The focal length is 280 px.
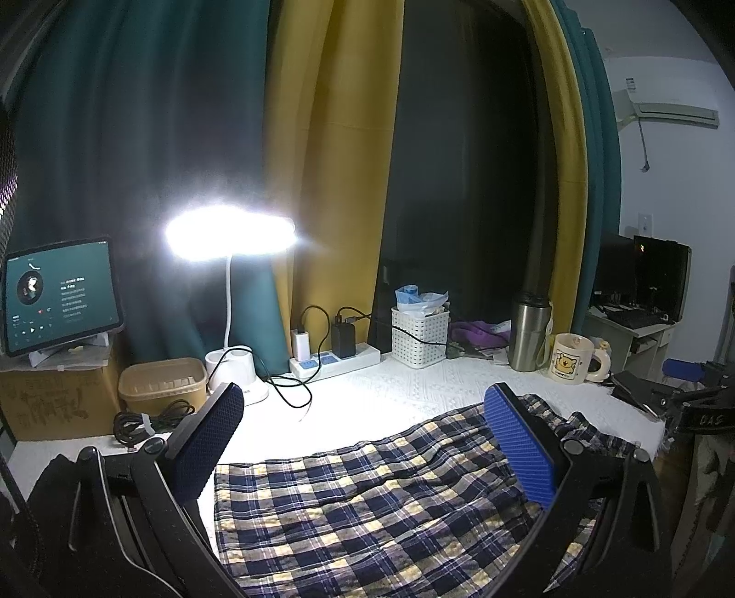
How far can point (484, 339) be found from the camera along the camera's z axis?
61.7 centimetres

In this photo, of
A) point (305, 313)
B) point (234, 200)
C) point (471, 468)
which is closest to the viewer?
point (471, 468)

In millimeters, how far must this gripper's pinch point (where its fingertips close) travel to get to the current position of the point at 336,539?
208

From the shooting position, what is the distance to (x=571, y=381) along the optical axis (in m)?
0.455

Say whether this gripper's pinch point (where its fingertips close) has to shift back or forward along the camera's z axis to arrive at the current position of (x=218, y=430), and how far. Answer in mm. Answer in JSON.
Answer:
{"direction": "back", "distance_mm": 49}

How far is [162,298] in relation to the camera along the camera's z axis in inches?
15.54

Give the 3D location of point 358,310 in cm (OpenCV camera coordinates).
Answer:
(-1.6, 1.1, 60.2)

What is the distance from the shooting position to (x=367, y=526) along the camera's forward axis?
224 millimetres

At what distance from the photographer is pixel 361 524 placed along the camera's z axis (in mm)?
227

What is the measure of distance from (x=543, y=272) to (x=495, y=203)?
28.5 cm

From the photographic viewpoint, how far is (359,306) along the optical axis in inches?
23.75

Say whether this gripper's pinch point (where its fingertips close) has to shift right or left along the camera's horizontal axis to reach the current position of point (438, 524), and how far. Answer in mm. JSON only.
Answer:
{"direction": "right", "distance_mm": 66}

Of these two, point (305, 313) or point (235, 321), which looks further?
point (305, 313)

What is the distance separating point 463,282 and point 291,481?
674 mm

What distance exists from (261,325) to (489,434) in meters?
0.410

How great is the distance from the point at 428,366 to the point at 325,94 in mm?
594

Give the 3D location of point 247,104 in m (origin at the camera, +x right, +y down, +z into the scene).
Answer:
(-0.172, -0.290, 0.305)

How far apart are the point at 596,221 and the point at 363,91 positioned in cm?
89.7

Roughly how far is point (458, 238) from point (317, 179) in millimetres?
437

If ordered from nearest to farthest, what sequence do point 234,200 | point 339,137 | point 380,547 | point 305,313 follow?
point 380,547, point 234,200, point 339,137, point 305,313

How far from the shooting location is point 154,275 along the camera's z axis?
37.3 cm

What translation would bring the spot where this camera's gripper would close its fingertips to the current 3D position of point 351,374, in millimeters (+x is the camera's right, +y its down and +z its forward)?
(-30, 107, 436)

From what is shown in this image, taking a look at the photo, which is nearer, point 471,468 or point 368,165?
point 471,468

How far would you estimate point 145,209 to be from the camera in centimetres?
32.4

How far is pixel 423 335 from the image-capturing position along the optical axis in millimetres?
566

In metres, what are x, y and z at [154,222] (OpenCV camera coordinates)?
(-0.336, -0.131, 0.339)
